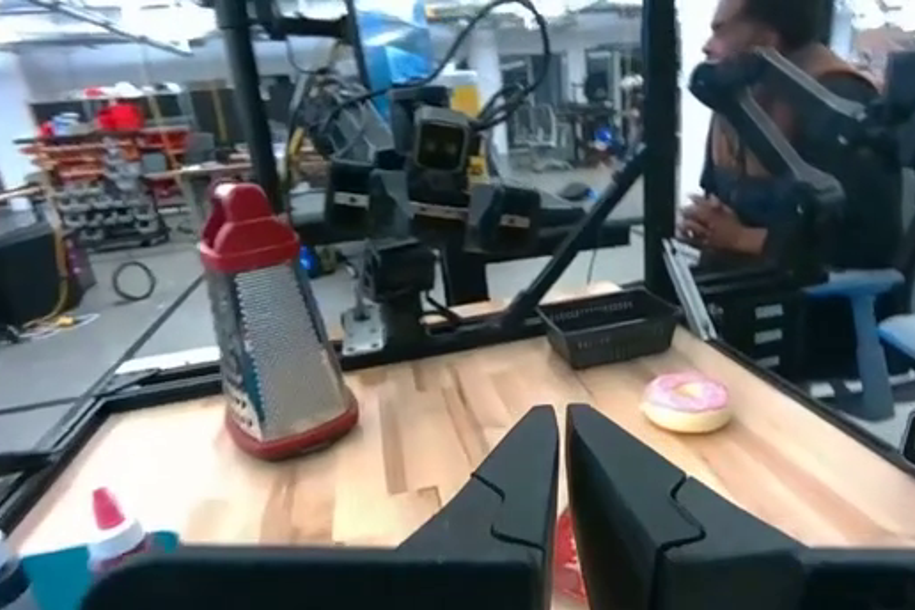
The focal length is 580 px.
Operator: is the red food-colour bottle at (121, 539) left of the jaws
Yes or no?
Robot: Yes
Operator: tcp to the blue tray at (57, 568) along the approach axis, how far
A rough figure will do.
Robot: In the pointing direction, the distance still to close between the jaws and the blue tray at (57, 568) is 18 cm.
Operator: What lateral offset separates the blue tray at (57, 568) from the gripper's fingertips? A rough figure will do.
Robot: Laterally, the blue tray at (57, 568) lies away from the gripper tips by 29 cm to the left.
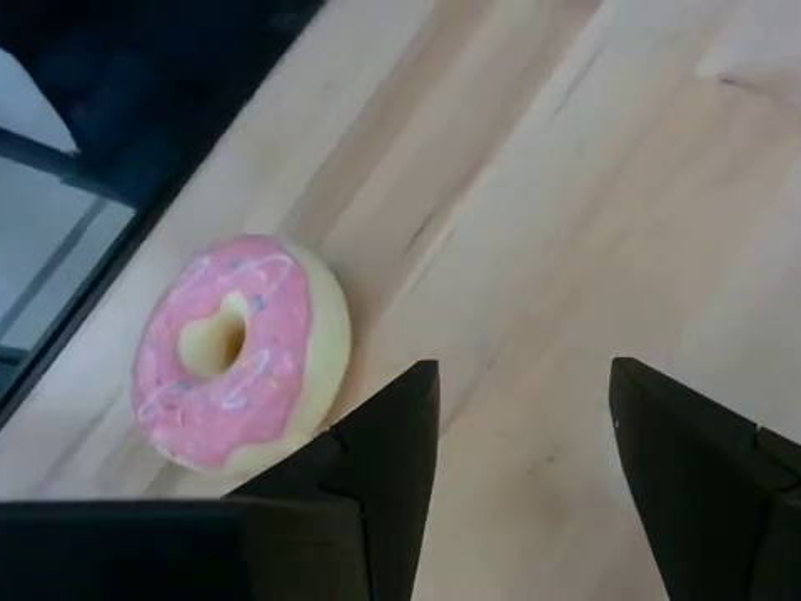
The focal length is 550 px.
Operator: is the doughnut at (244, 344) left of the jaws
Yes or no?
Robot: Yes
Operator: tcp to the doughnut at (244, 344) along the approach axis, how far
A rough figure will do.
Robot: In the pointing direction, the distance still to close between the jaws and the doughnut at (244, 344) is 7 cm.
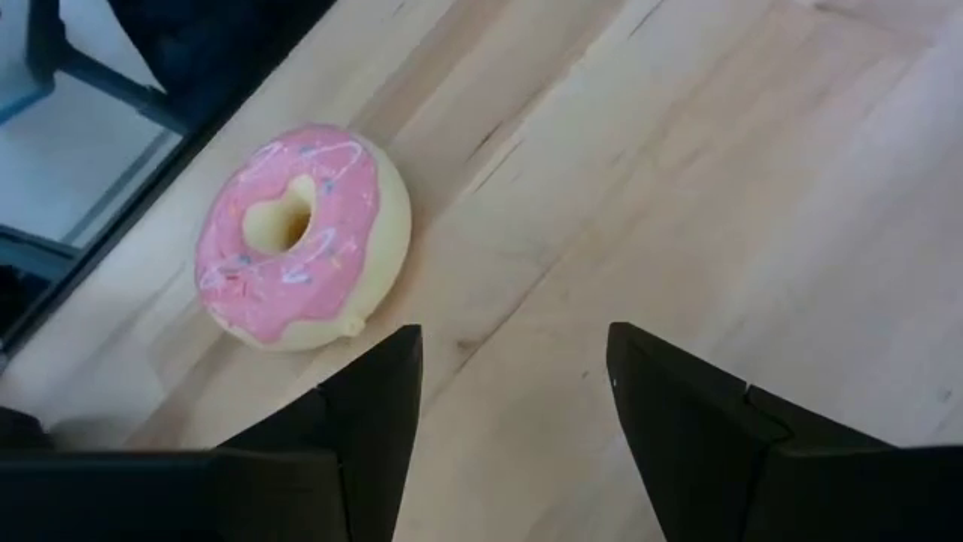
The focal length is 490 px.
Operator: is the doughnut at (306, 234) left of the jaws
Yes or no?
Robot: Yes
Operator: tcp to the doughnut at (306, 234) along the approach axis, how far
A rough figure will do.
Robot: In the pointing direction, the distance still to close between the jaws and the doughnut at (306, 234) is 7 cm.
